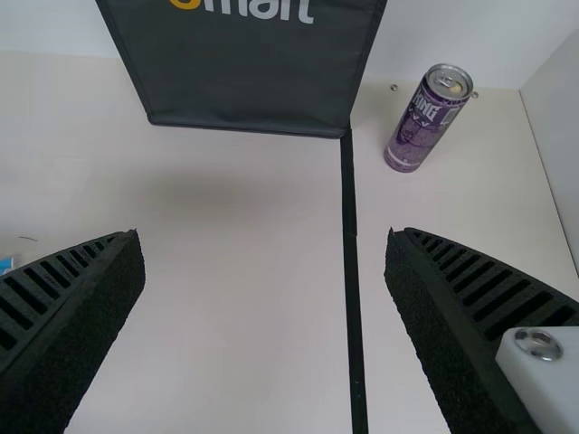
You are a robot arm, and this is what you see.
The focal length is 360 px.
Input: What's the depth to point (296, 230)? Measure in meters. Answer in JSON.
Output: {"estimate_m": 0.472}
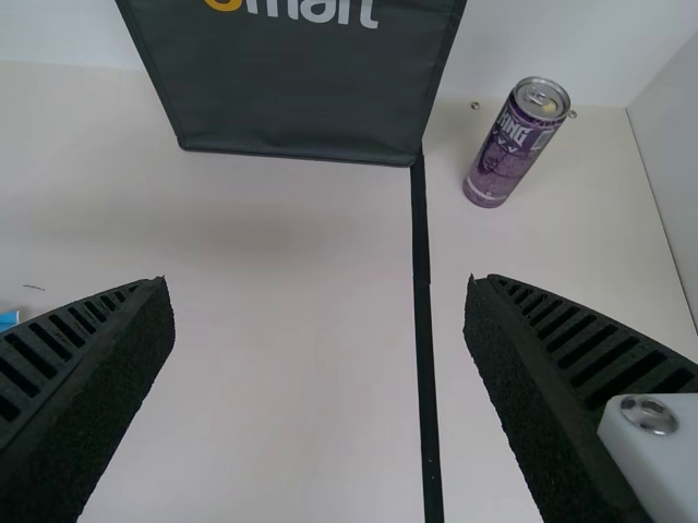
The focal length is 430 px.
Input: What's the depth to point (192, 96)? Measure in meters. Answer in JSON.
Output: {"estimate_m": 0.459}
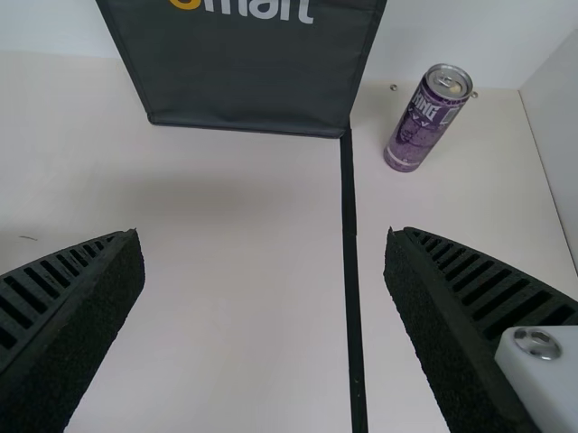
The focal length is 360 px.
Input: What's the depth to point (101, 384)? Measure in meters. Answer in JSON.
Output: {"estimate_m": 0.379}
